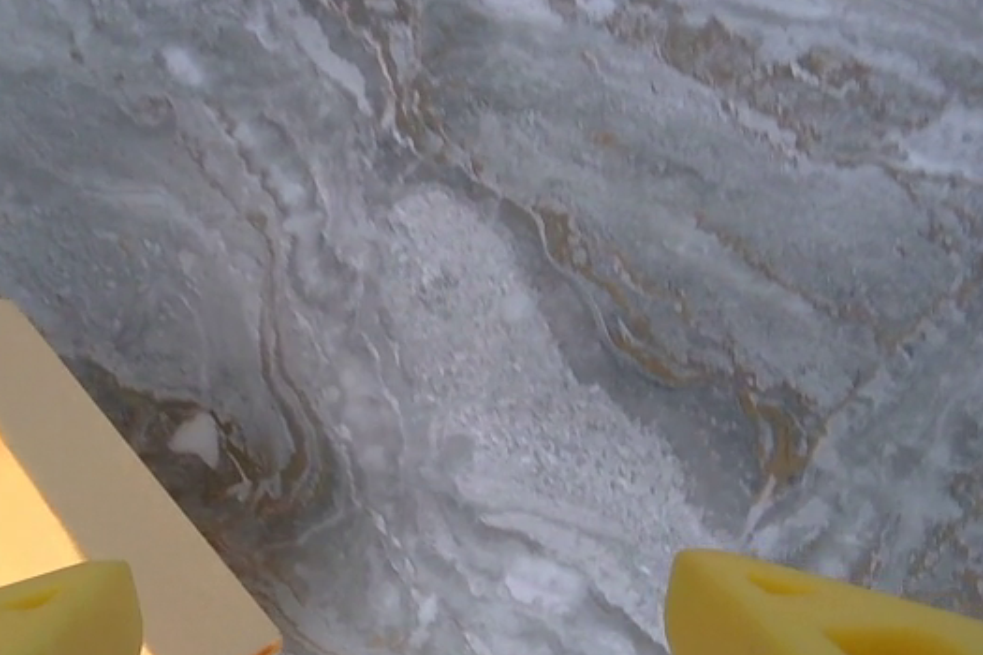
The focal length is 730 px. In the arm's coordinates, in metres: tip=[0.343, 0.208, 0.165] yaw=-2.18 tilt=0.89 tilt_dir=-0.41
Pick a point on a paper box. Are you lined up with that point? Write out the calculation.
Paper box: at (36, 448)
Where the gripper would land if lowered vertically: (520, 616)
Gap right in the picture ≈ -0.113 m
Gap up in the picture ≈ 0.042 m
Picture right, in the arm's axes = (cos(yaw), sin(yaw)) = (cos(-2.18), sin(-2.18)) = (-0.572, -0.820)
Picture up, in the arm's axes = (-sin(yaw), cos(yaw)) = (0.820, -0.572)
Move = gap right × picture right + gap up × picture up = -0.113 × (-0.572, -0.820) + 0.042 × (0.820, -0.572) = (0.099, 0.069) m
Target = tip + move = (0.343, 0.208) + (0.099, 0.069) = (0.442, 0.277) m
Distance to move = √(0.099² + 0.069²) = 0.121 m
Lined up (within 0.02 m)? 0.121 ≥ 0.02, so no
